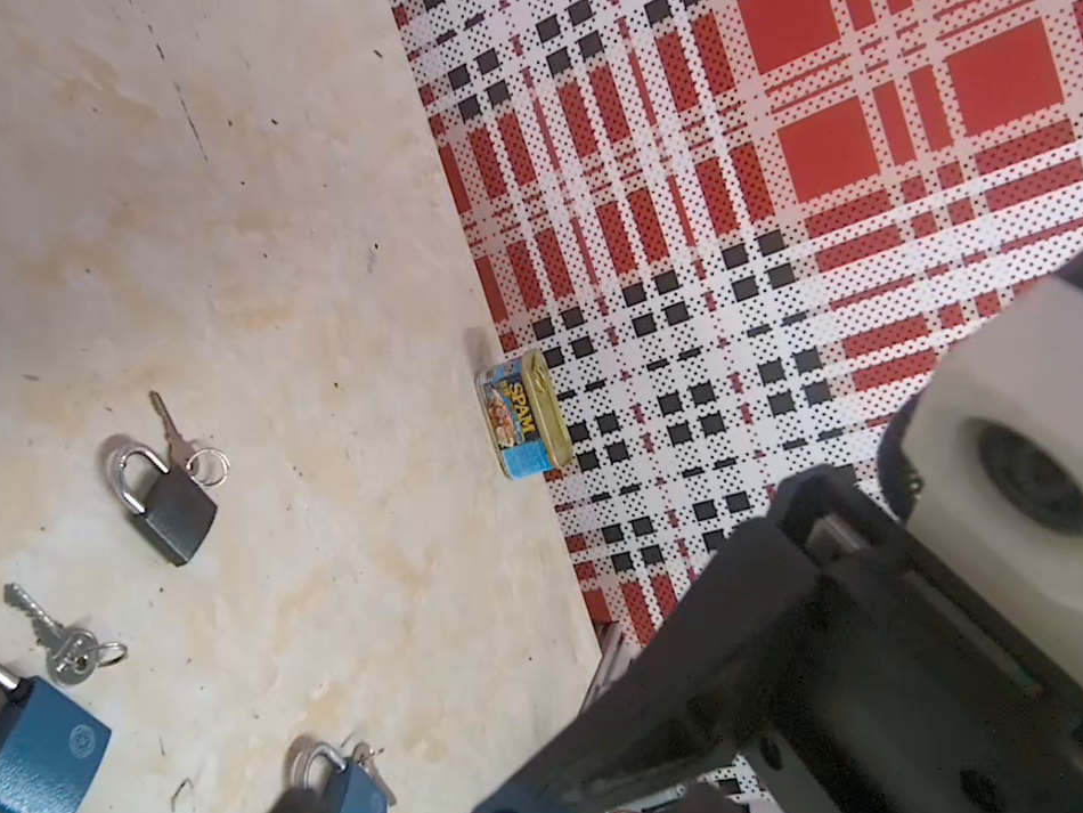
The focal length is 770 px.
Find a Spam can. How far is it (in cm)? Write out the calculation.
Location: (524, 416)
Edges: (506, 358), (539, 474)
Size in the image = √((539 − 506)² + (474 − 358)²) = 121 px
Physical size ≈ 9.8 cm
Distance from the camera = focal length × physical size ÷ size in the image = 770 × 9.8 ÷ 121 = 62.4 cm
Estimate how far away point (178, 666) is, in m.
0.324
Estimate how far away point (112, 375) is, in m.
0.332
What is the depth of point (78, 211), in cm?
34.0
